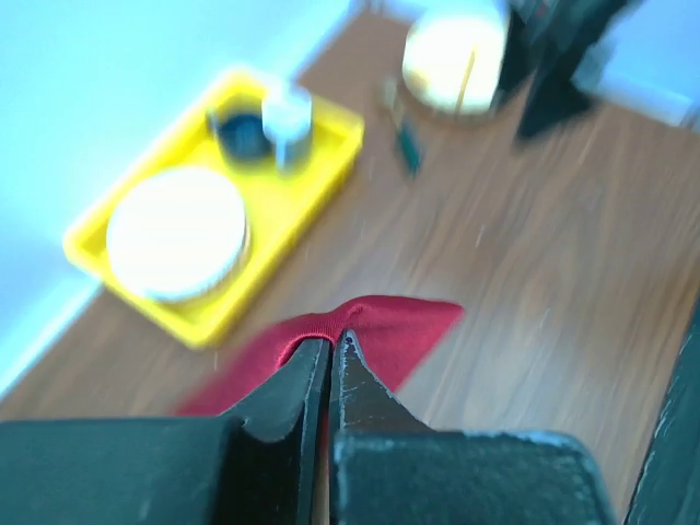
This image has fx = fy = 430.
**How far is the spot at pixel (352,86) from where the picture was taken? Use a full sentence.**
Measured from the camera, the spot at pixel (352,86) is 29.5 inches away.

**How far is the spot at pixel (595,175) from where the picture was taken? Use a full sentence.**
Measured from the camera, the spot at pixel (595,175) is 25.9 inches away.

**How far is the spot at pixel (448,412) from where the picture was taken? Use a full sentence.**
Measured from the camera, the spot at pixel (448,412) is 20.3 inches away.

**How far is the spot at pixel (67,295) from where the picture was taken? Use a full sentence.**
Measured from the camera, the spot at pixel (67,295) is 23.3 inches away.

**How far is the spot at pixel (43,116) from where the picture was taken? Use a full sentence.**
Measured from the camera, the spot at pixel (43,116) is 18.3 inches away.

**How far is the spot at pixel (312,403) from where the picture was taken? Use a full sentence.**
Measured from the camera, the spot at pixel (312,403) is 3.3 inches away.

